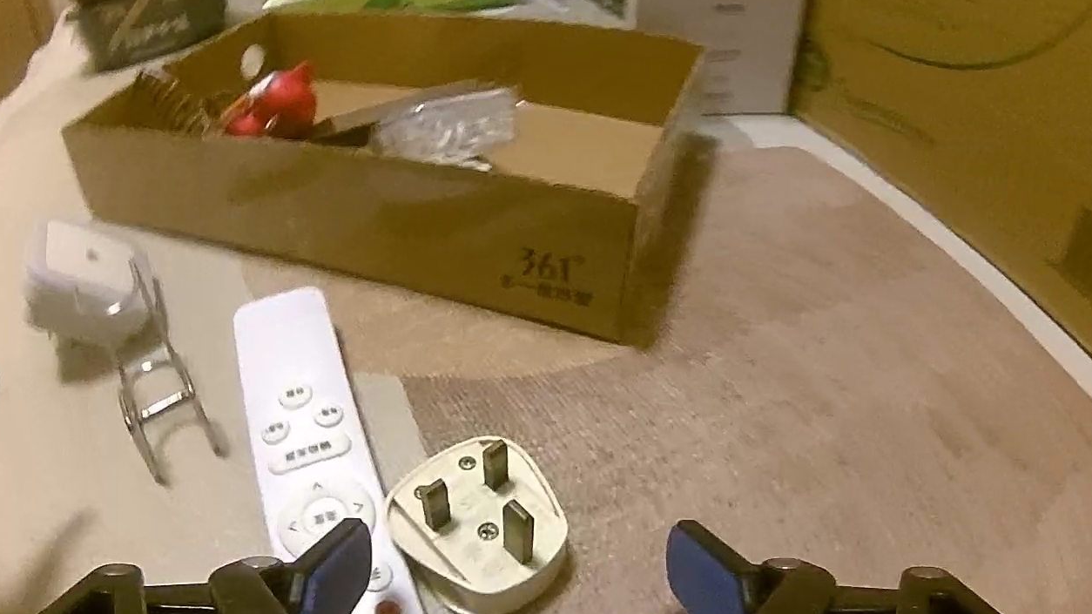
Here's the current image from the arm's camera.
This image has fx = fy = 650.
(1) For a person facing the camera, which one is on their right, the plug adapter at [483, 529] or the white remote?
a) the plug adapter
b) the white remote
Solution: b
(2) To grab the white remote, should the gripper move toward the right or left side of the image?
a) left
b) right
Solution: a
